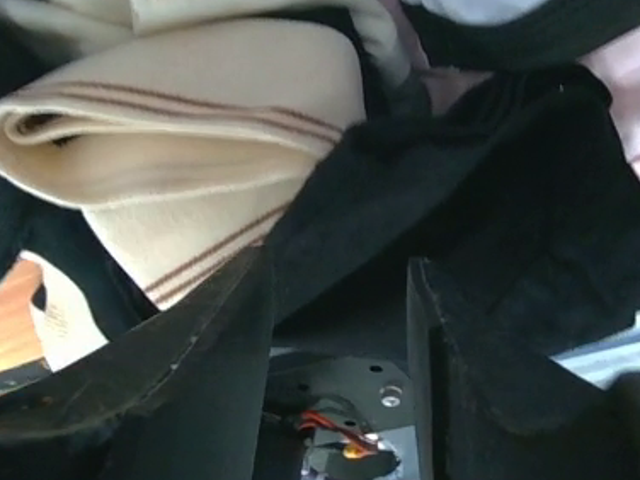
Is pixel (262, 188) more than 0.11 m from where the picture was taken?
yes
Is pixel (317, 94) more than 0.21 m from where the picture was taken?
no
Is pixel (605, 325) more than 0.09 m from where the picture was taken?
yes
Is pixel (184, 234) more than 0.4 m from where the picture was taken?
no
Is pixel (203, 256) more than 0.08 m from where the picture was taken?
yes
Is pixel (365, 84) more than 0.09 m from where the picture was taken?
yes
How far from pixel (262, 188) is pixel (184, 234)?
0.023 m
